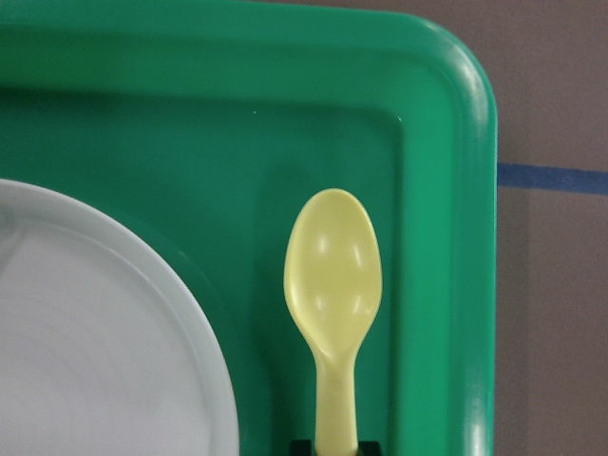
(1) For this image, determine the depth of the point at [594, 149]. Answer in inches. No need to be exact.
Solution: 7 in
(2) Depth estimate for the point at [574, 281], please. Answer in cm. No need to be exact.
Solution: 18 cm
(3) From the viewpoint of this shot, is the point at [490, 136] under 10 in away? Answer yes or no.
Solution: yes
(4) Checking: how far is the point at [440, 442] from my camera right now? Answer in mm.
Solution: 154 mm
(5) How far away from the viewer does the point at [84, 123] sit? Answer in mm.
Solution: 174 mm
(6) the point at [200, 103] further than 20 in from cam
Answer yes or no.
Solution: no
